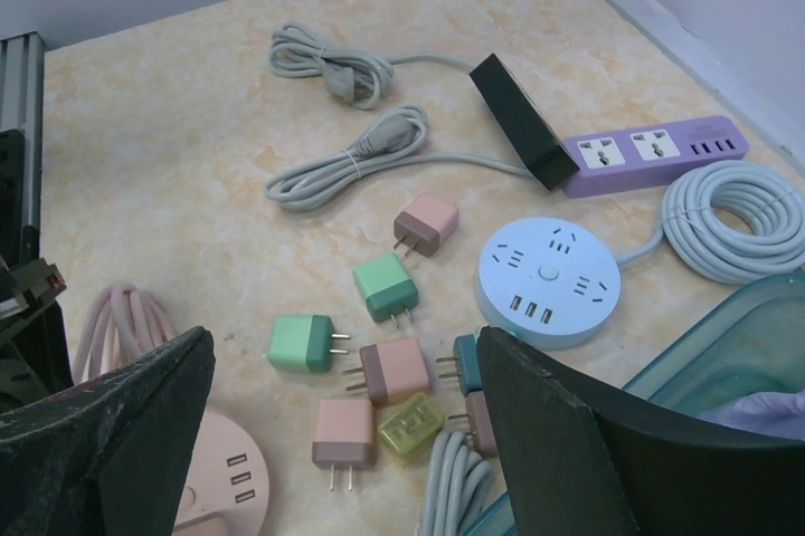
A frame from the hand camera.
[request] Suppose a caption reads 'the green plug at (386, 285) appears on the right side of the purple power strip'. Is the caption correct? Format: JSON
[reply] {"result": "no"}
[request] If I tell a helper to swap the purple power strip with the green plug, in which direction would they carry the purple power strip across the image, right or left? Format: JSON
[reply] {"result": "left"}
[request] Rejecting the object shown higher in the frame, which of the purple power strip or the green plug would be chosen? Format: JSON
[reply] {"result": "the green plug"}
